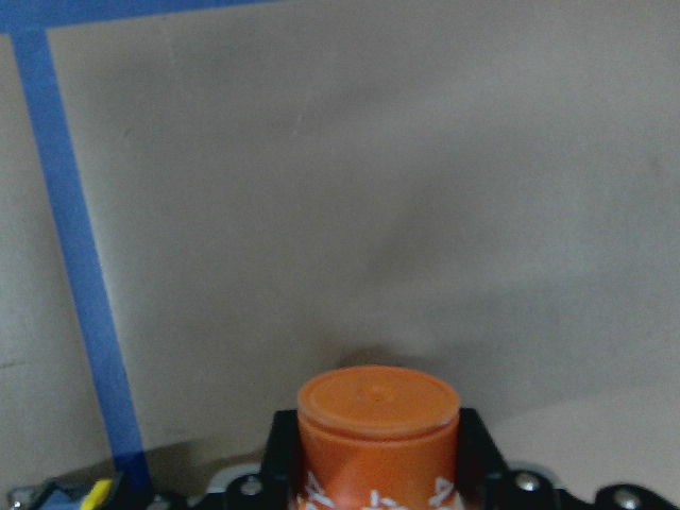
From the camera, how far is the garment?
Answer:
This photo doesn't show any garment.
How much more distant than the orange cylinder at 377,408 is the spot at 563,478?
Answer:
1.7 inches
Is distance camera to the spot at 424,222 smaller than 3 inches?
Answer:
no
